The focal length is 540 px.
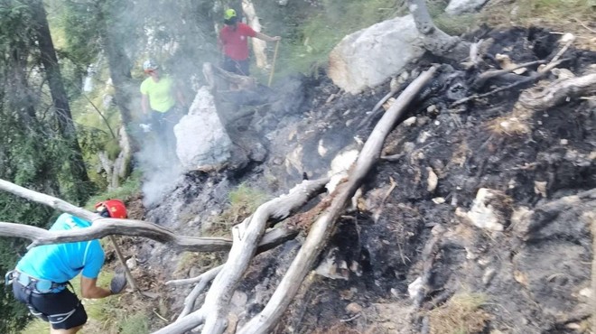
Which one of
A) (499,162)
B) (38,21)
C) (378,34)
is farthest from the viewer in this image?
(38,21)

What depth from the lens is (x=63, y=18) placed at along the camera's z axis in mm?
7891

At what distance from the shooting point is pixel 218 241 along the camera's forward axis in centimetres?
486

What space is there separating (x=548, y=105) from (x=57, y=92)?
7.33 meters

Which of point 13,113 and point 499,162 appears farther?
point 13,113

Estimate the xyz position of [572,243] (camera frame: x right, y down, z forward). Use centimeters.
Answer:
(194, 54, 381)

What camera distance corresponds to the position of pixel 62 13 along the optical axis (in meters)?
7.88

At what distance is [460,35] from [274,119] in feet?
8.51

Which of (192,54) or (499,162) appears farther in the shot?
(192,54)

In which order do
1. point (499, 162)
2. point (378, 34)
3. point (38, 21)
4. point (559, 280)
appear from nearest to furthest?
1. point (559, 280)
2. point (499, 162)
3. point (378, 34)
4. point (38, 21)

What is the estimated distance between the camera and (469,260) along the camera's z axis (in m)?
4.11

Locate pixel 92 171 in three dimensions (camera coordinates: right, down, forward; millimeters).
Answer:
(-3924, 95, 10273)

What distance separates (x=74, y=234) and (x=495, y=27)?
469 cm

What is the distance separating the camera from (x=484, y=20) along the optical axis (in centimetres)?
605

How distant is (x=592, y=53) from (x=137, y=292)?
5.08 metres

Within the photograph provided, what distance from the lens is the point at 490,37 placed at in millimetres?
5727

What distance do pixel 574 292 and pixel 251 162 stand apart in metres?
4.17

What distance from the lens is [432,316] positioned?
3971 mm

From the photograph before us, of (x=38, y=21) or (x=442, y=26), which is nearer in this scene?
(x=442, y=26)

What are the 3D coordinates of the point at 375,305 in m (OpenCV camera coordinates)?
(0.63, 1.13, 4.39)

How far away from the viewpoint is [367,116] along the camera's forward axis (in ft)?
19.0

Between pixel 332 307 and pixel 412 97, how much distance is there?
7.15ft

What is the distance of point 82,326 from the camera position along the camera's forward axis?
546 cm
